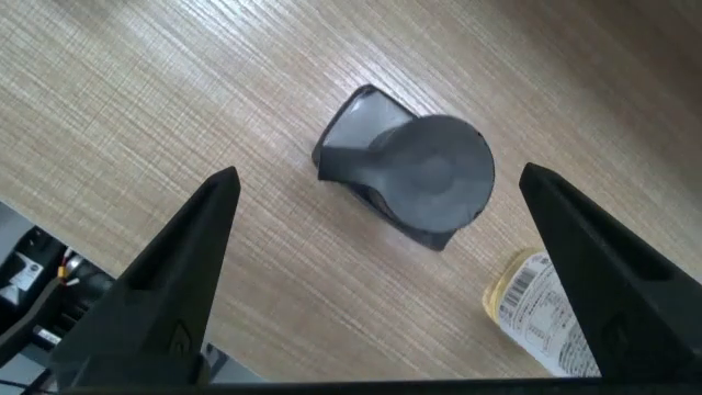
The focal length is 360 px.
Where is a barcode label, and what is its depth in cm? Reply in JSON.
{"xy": [528, 274], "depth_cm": 21.5}
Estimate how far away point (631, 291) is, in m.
0.073
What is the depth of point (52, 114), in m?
0.205
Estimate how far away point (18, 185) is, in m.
0.207
